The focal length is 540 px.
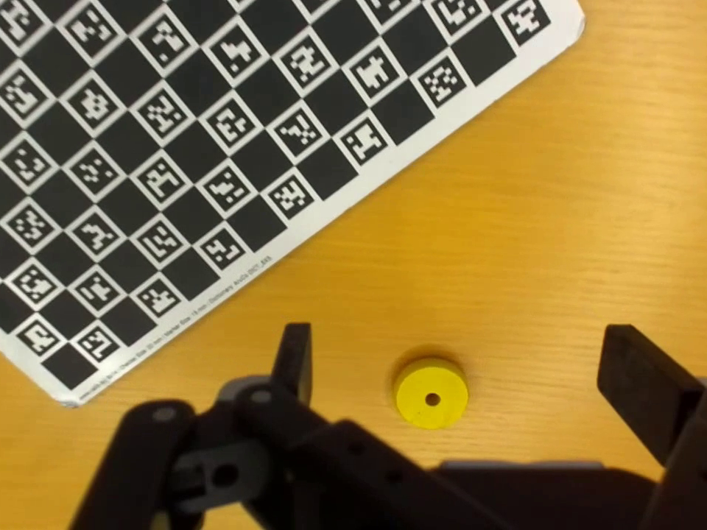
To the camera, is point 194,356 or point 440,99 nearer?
point 440,99

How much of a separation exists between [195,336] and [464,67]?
0.579ft

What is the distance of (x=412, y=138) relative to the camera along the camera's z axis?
0.754 feet

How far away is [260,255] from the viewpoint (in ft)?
0.813

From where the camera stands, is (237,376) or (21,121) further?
(237,376)

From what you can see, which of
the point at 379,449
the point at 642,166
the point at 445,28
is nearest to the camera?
the point at 379,449

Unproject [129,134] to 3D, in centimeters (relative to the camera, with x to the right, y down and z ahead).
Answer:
(-9.4, -5.5, 22.8)

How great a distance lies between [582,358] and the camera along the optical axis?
26.8 cm

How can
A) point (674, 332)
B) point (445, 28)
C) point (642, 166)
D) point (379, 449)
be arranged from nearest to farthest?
point (379, 449) → point (445, 28) → point (642, 166) → point (674, 332)

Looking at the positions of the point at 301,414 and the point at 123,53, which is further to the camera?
the point at 123,53

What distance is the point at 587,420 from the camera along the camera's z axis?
0.279m

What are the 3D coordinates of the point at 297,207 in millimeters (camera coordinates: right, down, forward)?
(-25, -26, 240)

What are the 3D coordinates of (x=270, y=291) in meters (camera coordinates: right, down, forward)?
(-0.040, 0.013, 0.261)

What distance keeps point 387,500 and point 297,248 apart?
7.19 inches

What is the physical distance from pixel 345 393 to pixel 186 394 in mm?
82

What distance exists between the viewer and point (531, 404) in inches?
10.88

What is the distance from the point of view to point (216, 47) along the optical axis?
21.7 cm

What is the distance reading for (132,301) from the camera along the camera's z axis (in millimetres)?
255

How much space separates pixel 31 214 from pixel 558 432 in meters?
0.276

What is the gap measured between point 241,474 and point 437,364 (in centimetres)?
16.0

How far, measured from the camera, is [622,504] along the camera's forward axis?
87mm

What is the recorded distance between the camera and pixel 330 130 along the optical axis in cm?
22.8

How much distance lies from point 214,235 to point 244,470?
147 millimetres
